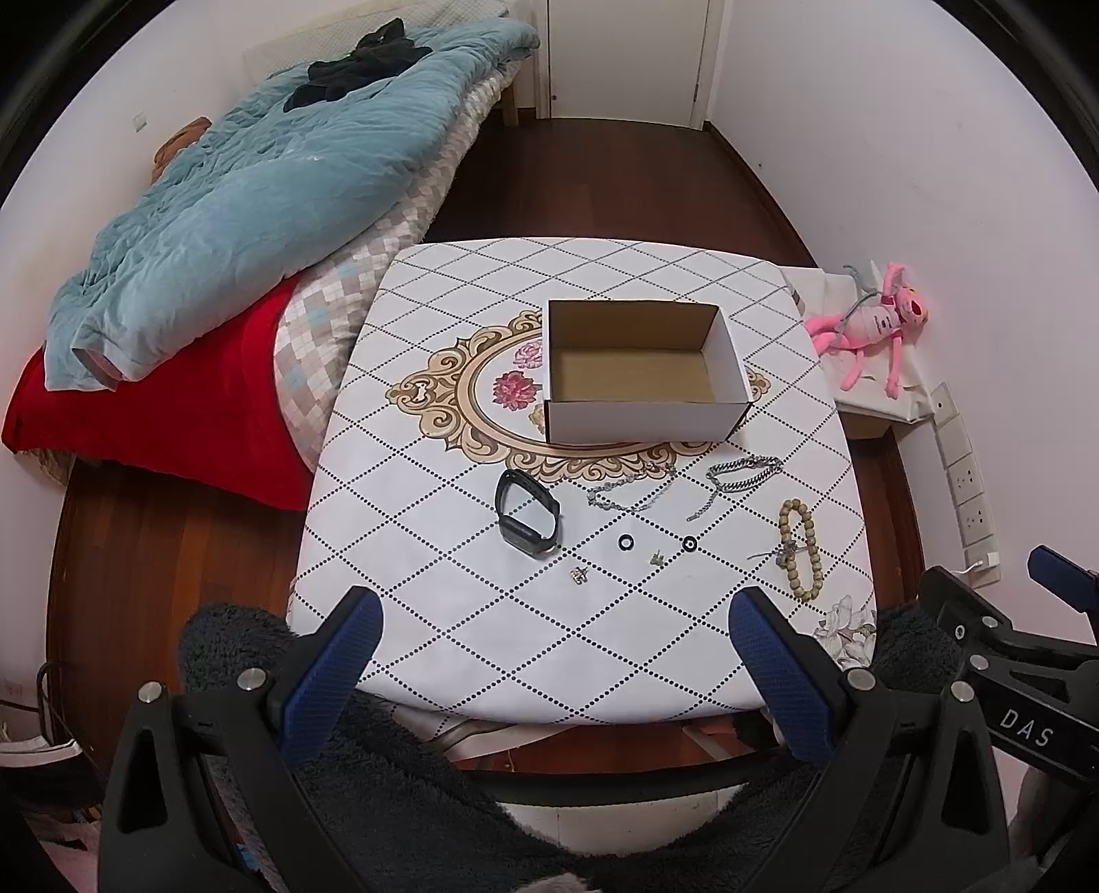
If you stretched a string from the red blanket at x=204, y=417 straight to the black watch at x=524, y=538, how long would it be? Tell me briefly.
I'd say 0.505m.

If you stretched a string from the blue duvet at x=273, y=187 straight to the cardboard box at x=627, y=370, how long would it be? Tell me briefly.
I'd say 0.519m.

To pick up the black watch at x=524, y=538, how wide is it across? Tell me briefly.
Just about 0.053m.

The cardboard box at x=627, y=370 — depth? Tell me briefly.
0.415m from the camera.

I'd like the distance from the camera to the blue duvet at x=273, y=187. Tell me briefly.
0.367m from the camera.

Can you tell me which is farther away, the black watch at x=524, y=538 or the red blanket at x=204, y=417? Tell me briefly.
It would be the red blanket.

